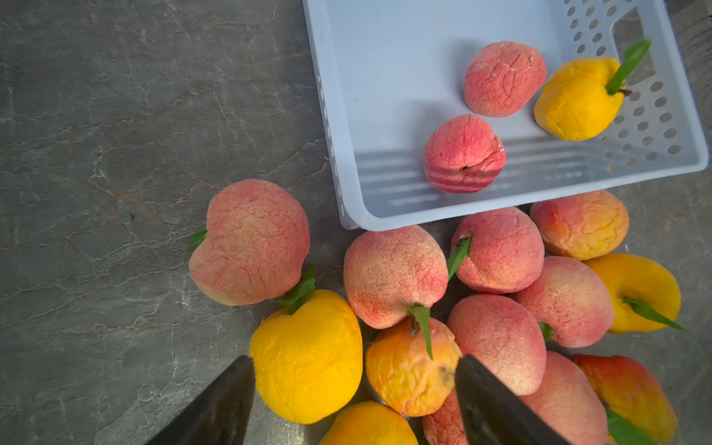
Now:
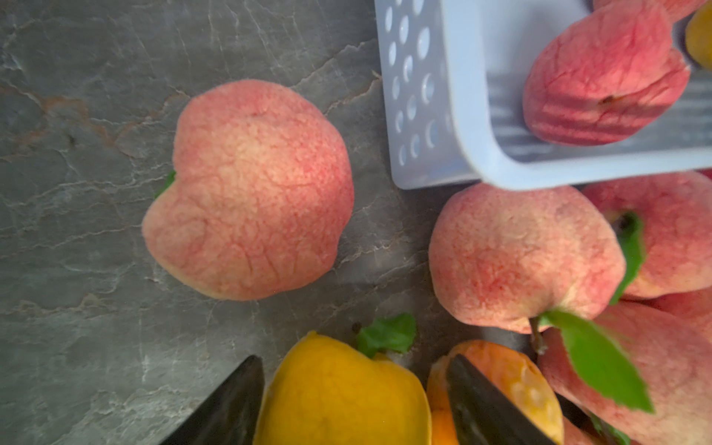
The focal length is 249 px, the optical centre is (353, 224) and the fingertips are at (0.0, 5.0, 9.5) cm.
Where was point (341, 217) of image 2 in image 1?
[301, 251]
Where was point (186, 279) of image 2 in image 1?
[213, 292]
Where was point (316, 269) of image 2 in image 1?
[288, 282]
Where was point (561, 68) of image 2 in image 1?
[434, 152]
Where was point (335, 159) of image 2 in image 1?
[295, 219]
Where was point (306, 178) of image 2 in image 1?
[279, 231]
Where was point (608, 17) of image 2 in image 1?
[453, 125]
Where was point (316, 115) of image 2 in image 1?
[284, 196]
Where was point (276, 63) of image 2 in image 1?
[261, 158]
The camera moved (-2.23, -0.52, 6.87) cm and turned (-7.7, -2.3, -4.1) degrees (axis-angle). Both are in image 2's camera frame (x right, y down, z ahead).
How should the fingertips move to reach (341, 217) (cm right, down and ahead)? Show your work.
Same point in image 1: (301, 251)
Lens distortion: small
Without the rotation = (301, 251) rotated by (7.7, 2.3, 4.1) degrees = (311, 214)
Shift in x = 311 - 341 = -30 px
Pixels from centre = 311 - 353 = -42 px
Depth = (focal length × move right - pixels from centre × move ahead) / shift = (249 × (-2.23) - (-42) × 6.87) / (-30) = (-555.27 - (-288.54)) / (-30) = -266.73 / (-30) = 8.9 cm
Right of the camera = (x - centre x) × depth / focal length = (341 - 353) × 8.9 / 249 = -0.4 cm
Down from the camera = (y - centre y) × depth / focal length = (217 - 224) × 8.9 / 249 = -0.3 cm
Offset = (right, down, depth) - fingertips = (-0.4, -0.3, 8.9) - (0.0, 5.0, 9.5) = (-0.4, -5.3, -0.6) cm
Would closing now pinch that exact spot? no
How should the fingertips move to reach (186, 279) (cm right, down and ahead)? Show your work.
Same point in image 1: (213, 292)
Lens distortion: small
Without the rotation = (213, 292) rotated by (7.7, 2.3, 4.1) degrees = (226, 247)
Shift in x = 226 - 186 = 40 px
Pixels from centre = 226 - 353 = -127 px
Depth = (focal length × move right - pixels from centre × move ahead) / shift = (249 × (-2.23) - (-127) × 6.87) / 40 = (-555.27 - (-872.49)) / 40 = 317.22 / 40 = 7.9 cm
Right of the camera = (x - centre x) × depth / focal length = (186 - 353) × 7.9 / 249 = -5.3 cm
Down from the camera = (y - centre y) × depth / focal length = (279 - 224) × 7.9 / 249 = 1.7 cm
Offset = (right, down, depth) - fingertips = (-5.3, 1.7, 7.9) - (0.0, 5.0, 9.5) = (-5.3, -3.3, -1.6) cm
Would closing now pinch that exact spot? no
